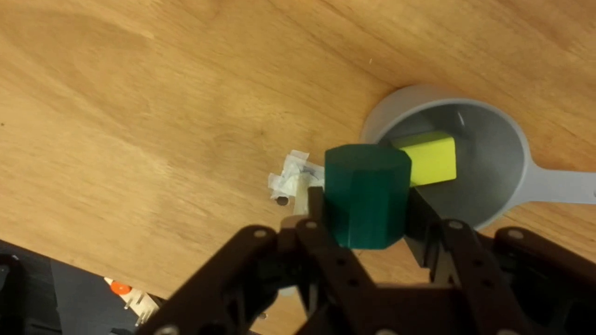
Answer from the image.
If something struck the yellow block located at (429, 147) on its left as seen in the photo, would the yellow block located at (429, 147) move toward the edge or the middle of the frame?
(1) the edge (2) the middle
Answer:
1
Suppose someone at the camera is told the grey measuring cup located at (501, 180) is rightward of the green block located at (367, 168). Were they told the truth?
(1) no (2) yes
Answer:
2
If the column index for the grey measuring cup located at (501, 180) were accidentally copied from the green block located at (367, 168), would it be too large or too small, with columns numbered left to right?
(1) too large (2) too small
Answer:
2
